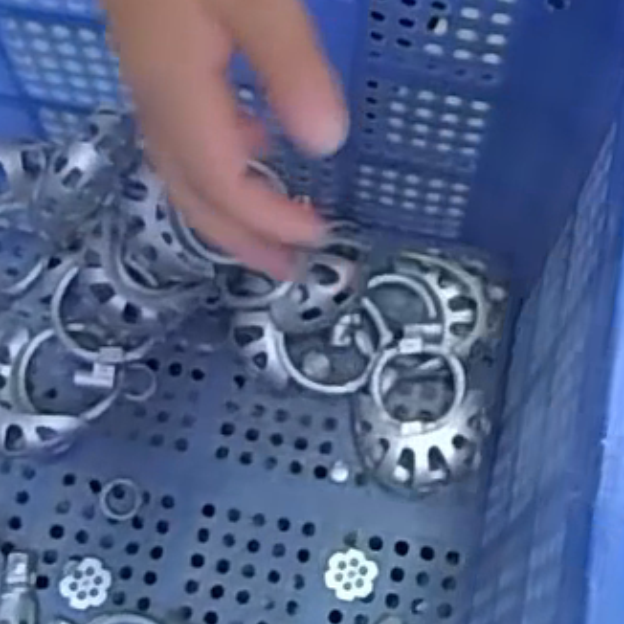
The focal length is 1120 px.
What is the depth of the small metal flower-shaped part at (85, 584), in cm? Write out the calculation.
Edges: (57, 583), (112, 583)
True size ≈ 2.9 cm
Size in the image = 112 − 57 = 55 px
Distance from the camera = focal length × true size / size in the image = 1120 × 2.9 / 55 = 59.1 cm
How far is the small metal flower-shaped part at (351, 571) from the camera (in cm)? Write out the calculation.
Edges: (323, 574), (378, 574)
True size ≈ 2.9 cm
Size in the image = 378 − 323 = 55 px
Distance from the camera = focal length × true size / size in the image = 1120 × 2.9 / 55 = 59.1 cm
